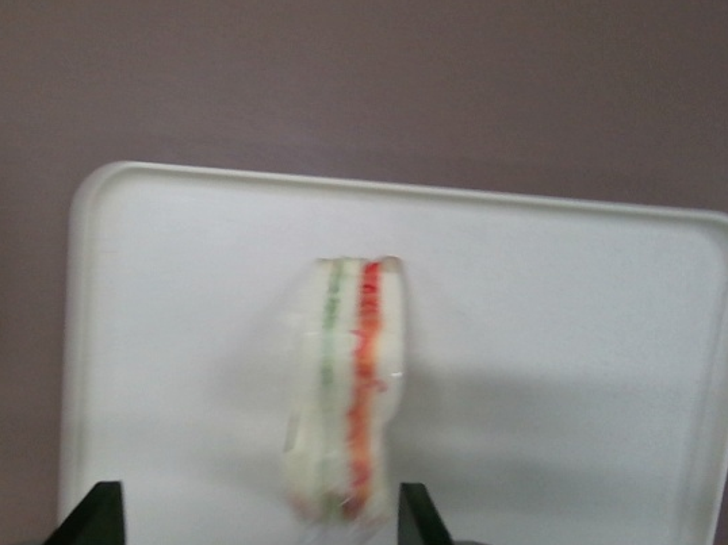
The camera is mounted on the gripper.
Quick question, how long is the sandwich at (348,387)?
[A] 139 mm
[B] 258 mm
[A] 139 mm
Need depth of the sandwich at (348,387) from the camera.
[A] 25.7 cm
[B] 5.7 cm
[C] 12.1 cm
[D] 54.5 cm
[A] 25.7 cm
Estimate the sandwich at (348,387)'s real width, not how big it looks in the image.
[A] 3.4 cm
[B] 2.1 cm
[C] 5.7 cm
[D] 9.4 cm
[C] 5.7 cm
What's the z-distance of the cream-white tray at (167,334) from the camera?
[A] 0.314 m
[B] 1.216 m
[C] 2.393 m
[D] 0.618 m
[A] 0.314 m
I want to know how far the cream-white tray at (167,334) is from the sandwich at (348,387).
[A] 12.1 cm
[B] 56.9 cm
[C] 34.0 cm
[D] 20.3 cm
[A] 12.1 cm
